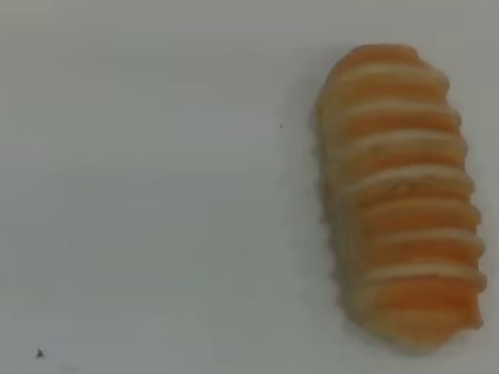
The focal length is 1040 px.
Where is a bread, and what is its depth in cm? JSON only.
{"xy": [404, 193], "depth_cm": 45.5}
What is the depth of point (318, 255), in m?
0.488
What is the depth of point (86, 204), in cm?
49.6
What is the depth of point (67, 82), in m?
0.518
